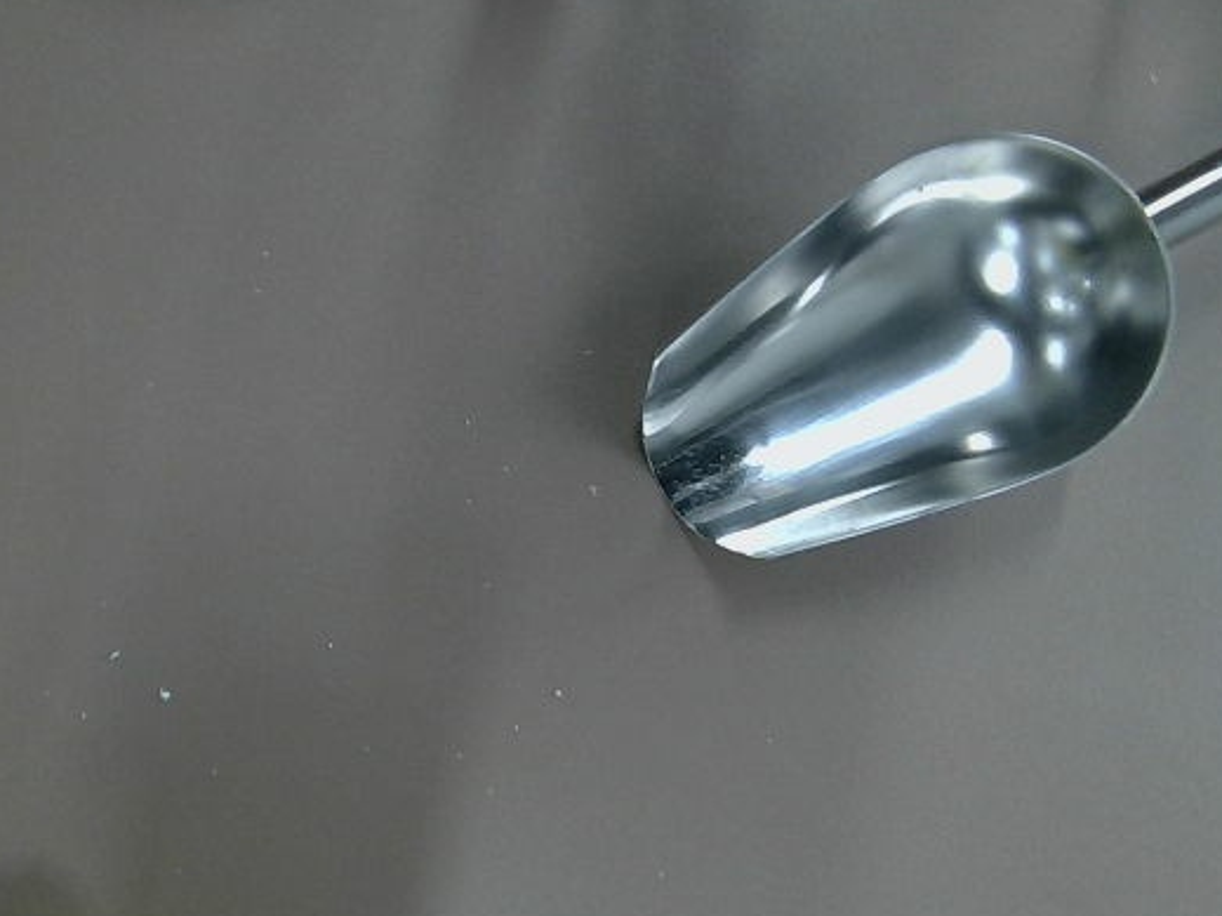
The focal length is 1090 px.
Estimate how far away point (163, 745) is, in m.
0.33
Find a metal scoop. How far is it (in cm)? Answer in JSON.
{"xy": [917, 406], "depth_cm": 32.2}
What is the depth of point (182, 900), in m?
0.32
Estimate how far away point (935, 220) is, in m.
0.32
